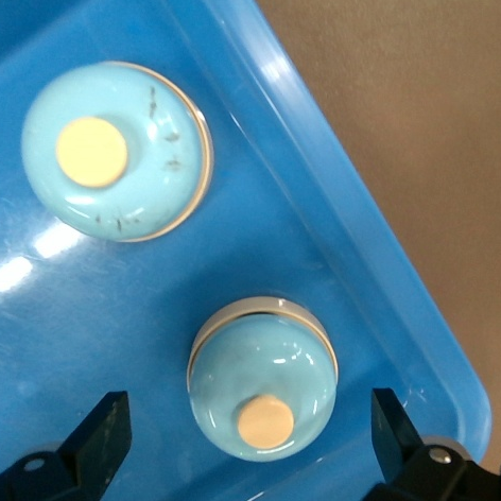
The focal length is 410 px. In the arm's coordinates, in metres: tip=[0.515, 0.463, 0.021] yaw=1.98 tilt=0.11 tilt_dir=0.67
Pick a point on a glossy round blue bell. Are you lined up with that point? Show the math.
Glossy round blue bell: at (261, 367)
Spot straight below the gripper: (250, 397)
Gap right in the picture: about 0.005 m
Gap up in the picture: about 0.020 m
Picture right, in the arm's axes = (cos(yaw), sin(yaw)) = (cos(1.98), sin(1.98)) = (-0.398, 0.917)
Picture up, in the arm's axes = (-sin(yaw), cos(yaw)) = (-0.917, -0.398)
Move = gap right * picture right + gap up * picture up = 0.005 * (-0.398, 0.917) + 0.020 * (-0.917, -0.398) = (-0.020, -0.003) m
Target = tip + move = (0.515, 0.463) + (-0.020, -0.003) = (0.495, 0.460) m
Length of the move = sqrt((-0.020)^2 + (-0.003)^2) = 0.02022 m
Lined up (within 0.02 m)? 0.02022 >= 0.02, so no
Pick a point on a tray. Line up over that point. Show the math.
Tray: at (54, 317)
Spot straight below the gripper: (250, 397)
Gap right in the picture: about -0.084 m
Gap up in the picture: about 0.027 m
Picture right, in the arm's axes = (cos(yaw), sin(yaw)) = (cos(1.98), sin(1.98)) = (-0.398, 0.917)
Picture up, in the arm's axes = (-sin(yaw), cos(yaw)) = (-0.917, -0.398)
Move = gap right * picture right + gap up * picture up = -0.084 * (-0.398, 0.917) + 0.027 * (-0.917, -0.398) = (0.009, -0.088) m
Target = tip + move = (0.515, 0.463) + (0.009, -0.088) = (0.524, 0.375) m
Length of the move = sqrt(0.009^2 + (-0.088)^2) = 0.088 m
Lined up already (within 0.02 m)? 0.088 >= 0.02, so no
